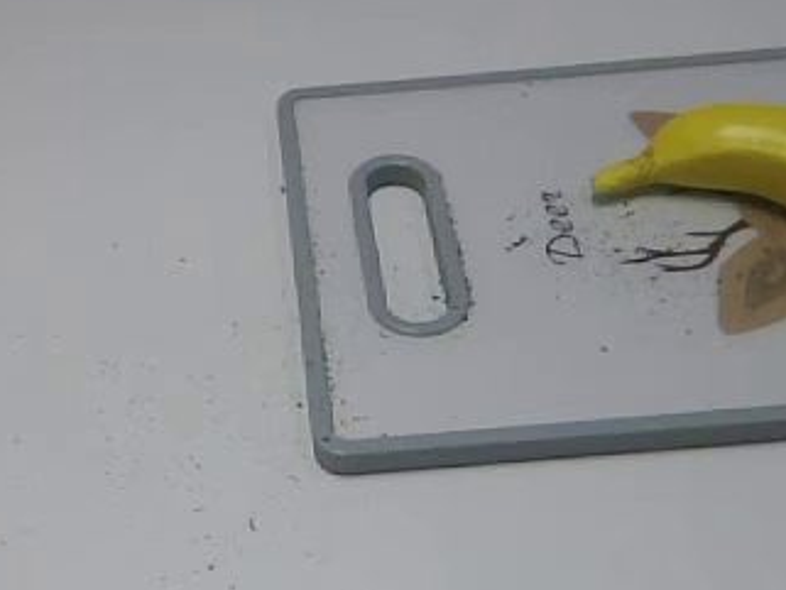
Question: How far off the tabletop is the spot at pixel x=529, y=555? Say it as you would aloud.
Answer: zero centimetres

